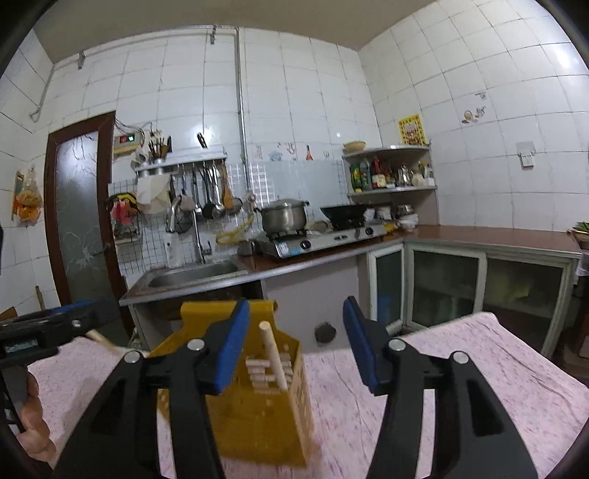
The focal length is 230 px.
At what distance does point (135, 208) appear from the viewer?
1035 mm

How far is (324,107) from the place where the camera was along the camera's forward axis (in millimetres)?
1667

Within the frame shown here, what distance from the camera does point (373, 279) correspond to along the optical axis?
3.924 ft

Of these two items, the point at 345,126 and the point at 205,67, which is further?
the point at 345,126

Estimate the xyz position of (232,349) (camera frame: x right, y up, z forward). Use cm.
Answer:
(-2.6, -4.4, 8.4)

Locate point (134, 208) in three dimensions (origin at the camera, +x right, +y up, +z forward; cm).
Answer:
(-90.4, 18.7, 103.5)

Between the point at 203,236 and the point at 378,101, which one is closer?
the point at 203,236

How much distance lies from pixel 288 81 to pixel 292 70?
5.90 inches

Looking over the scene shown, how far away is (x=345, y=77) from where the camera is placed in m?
1.743

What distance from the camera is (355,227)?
130.4cm

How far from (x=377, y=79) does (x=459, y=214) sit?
60.01 inches

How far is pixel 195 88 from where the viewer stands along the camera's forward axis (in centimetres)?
121.9

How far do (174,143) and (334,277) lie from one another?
1280mm

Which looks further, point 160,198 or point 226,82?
point 226,82

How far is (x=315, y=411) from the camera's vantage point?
0.735 feet

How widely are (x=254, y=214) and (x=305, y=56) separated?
61.35 inches

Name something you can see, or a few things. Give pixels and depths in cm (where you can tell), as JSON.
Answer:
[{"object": "yellow perforated utensil holder", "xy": [258, 416], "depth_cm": 13.2}, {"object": "wooden chopstick", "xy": [274, 359]}]

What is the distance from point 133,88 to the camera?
101.5 cm
